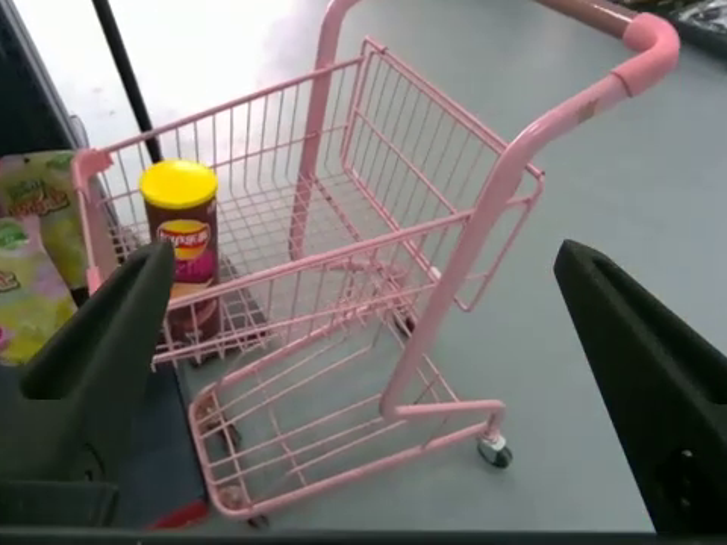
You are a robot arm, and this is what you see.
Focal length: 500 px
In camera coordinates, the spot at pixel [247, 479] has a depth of 3 feet.
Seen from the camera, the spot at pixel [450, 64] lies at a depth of 8 feet.
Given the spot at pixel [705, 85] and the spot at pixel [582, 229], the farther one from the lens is the spot at pixel [705, 85].
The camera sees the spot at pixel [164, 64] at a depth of 7 feet.
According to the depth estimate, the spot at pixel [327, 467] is 4 feet from the camera.
